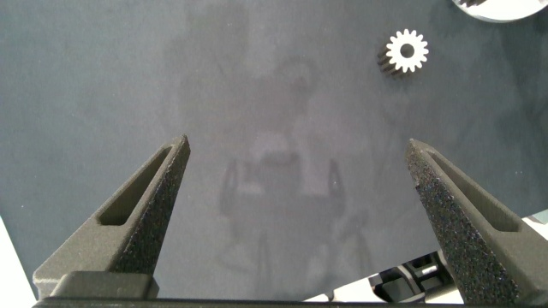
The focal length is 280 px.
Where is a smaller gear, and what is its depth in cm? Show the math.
Location: (402, 56)
Edge pixels: (389, 44), (421, 66)
Size in the image = √((421 - 389)² + (66 - 44)²) = 39 px
Actual size ≈ 4.0 cm
Distance from the camera = focal length · actual size / size in the image = 280 · 4.0 / 39 = 28.7 cm
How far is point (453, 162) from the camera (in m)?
0.308
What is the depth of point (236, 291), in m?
0.306
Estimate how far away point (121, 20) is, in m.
0.295
